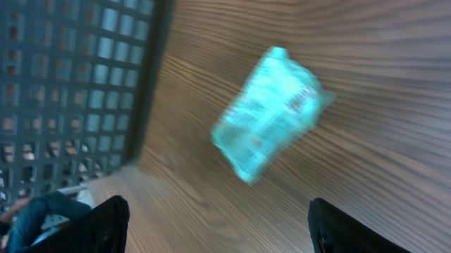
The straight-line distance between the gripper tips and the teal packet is 14 cm.
